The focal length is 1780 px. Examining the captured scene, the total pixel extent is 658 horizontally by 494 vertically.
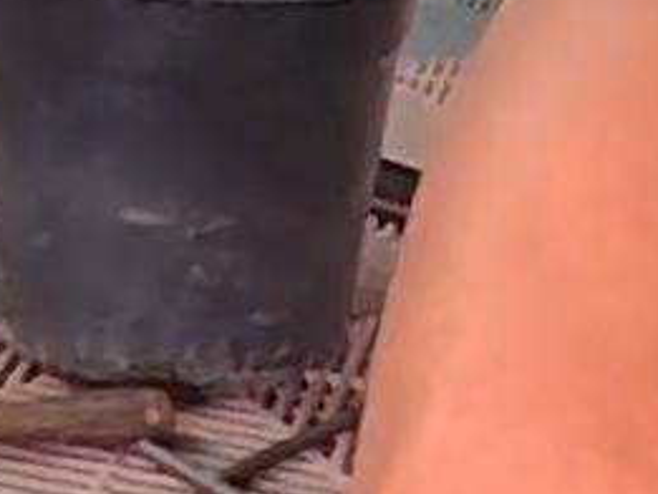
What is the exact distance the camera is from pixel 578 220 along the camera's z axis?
0.241 metres

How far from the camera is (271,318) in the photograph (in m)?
0.944

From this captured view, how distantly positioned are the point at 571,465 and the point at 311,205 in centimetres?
71.4

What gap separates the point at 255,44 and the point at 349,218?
0.127 meters

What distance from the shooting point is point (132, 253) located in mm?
908

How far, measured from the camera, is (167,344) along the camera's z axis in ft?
3.025

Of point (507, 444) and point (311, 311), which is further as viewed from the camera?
point (311, 311)

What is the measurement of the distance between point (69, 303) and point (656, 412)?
0.725m

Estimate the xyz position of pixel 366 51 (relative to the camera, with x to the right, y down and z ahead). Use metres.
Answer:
(0.019, -0.098, 0.899)

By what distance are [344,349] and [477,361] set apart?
0.748 m

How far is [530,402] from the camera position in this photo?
0.752ft

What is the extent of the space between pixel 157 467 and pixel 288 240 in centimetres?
14.3

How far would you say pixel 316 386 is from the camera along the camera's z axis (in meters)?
0.969

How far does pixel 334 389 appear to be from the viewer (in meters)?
0.975

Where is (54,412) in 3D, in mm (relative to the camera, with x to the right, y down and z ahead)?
(-137, 82, 884)

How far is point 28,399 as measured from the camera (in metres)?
0.933

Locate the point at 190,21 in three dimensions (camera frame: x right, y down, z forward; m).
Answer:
(-0.066, -0.107, 0.852)

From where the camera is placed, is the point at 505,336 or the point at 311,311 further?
the point at 311,311

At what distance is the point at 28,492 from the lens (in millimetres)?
836

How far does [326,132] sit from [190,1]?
115 mm
